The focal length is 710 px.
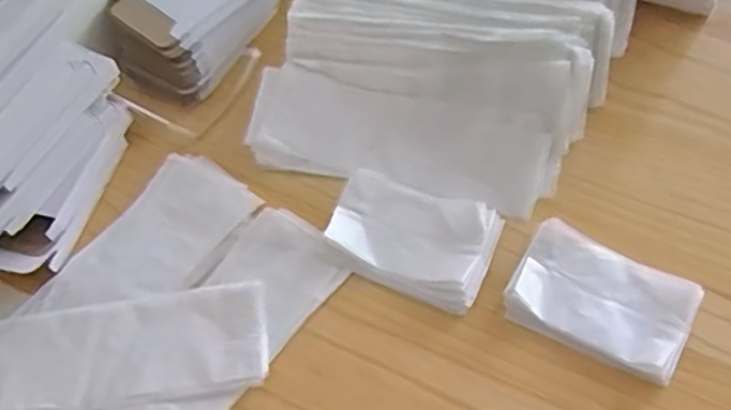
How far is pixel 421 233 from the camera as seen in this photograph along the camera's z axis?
573 mm

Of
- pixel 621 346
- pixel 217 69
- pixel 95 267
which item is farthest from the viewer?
pixel 217 69

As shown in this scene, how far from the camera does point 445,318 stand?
1.803ft

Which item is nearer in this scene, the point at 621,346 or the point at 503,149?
the point at 621,346

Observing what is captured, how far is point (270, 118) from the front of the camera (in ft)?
2.043

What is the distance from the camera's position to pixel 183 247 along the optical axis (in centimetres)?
59.0

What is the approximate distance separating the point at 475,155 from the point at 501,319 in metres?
0.139

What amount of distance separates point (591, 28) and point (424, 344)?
0.295 metres

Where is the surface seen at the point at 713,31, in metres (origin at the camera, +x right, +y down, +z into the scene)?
(0.332, -0.166, 0.671)

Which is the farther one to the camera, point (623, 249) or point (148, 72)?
point (148, 72)

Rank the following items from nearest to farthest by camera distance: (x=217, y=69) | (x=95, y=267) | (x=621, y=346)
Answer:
(x=621, y=346), (x=95, y=267), (x=217, y=69)

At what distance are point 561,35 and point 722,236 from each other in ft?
0.681

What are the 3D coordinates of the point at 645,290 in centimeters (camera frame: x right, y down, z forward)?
(21.1, 6.4, 53.2)

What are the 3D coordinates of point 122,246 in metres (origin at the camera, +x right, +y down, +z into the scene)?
(-0.202, 0.035, 0.596)

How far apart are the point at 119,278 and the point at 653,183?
0.448m

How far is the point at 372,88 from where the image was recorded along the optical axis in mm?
627

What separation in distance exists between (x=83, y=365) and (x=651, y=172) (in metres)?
0.484

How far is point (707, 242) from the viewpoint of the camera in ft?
1.848

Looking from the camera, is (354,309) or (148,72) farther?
(148,72)

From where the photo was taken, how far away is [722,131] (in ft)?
2.026

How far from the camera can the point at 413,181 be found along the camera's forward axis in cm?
59.8

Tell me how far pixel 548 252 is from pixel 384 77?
0.683 feet

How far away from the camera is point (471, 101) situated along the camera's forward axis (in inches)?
23.91
